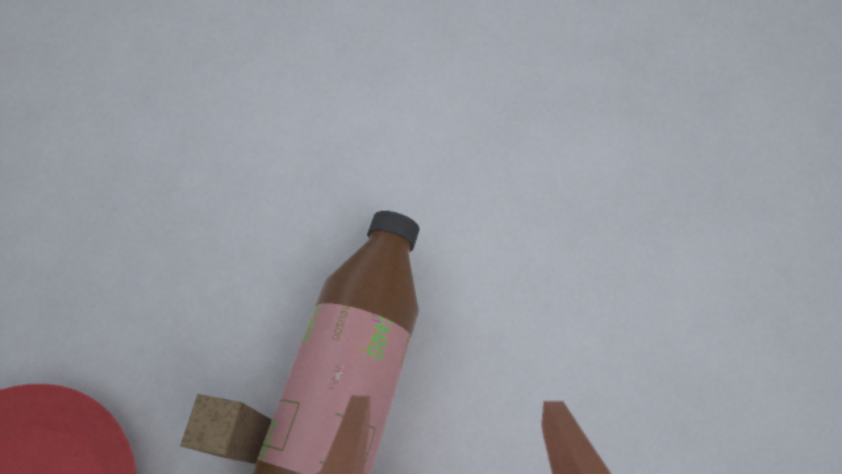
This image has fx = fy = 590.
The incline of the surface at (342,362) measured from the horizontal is 5°.
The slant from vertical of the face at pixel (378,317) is 65°.
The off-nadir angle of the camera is 25°.
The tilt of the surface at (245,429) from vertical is 0°.
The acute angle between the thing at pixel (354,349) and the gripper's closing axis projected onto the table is 76°.
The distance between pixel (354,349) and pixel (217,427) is 7 centimetres.
